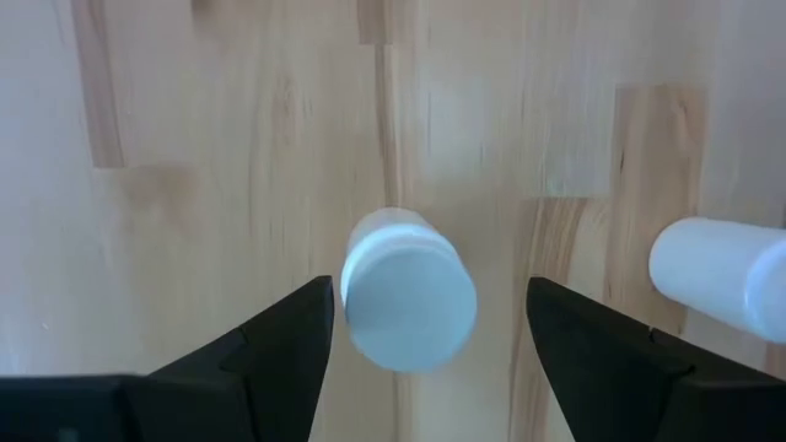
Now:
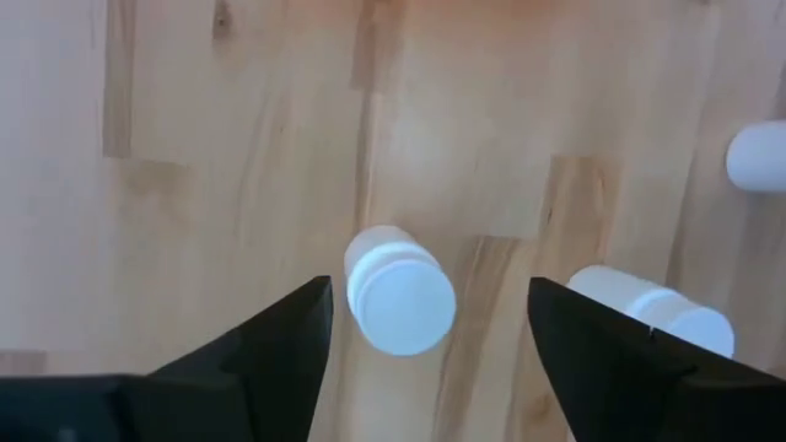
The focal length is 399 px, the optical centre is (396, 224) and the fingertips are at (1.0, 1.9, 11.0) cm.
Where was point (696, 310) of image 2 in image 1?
out of view
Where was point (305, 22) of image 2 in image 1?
out of view
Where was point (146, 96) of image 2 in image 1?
[130, 93]
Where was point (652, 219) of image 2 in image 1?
[756, 150]
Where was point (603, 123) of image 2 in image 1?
[678, 38]
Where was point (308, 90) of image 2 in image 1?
[311, 54]
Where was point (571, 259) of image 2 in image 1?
[655, 214]
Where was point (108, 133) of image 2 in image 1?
[96, 142]
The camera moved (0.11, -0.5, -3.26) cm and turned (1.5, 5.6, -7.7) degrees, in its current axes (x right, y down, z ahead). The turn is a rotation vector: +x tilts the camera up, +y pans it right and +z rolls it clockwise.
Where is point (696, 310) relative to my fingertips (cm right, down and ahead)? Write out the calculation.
Match in image 1: out of view, so can't triangulate
Estimated depth ≈ 16.3 cm
Right of the camera ≈ 12.5 cm
Down from the camera ≈ 3.5 cm
Offset = (right, down, depth) - fingertips = (12.5, 3.5, 16.3) - (1.0, 1.9, 11.0) = (11.5, 1.6, 5.3) cm
Would the fingertips close on that exact spot? no
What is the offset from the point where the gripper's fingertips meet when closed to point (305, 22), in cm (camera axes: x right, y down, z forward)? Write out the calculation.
Match in image 1: out of view, so can't triangulate
Estimated depth ≈ 18.6 cm
Right of the camera = (x - centre x) · depth / focal length = (305 - 396) · 18.6 / 399 = -4.2 cm
Down from the camera = (y - centre y) · depth / focal length = (22 - 224) · 18.6 / 399 = -9.4 cm
Offset = (right, down, depth) - fingertips = (-4.2, -9.4, 18.6) - (1.0, 1.9, 11.0) = (-5.2, -11.3, 7.6) cm
Would the fingertips close on that exact spot? no
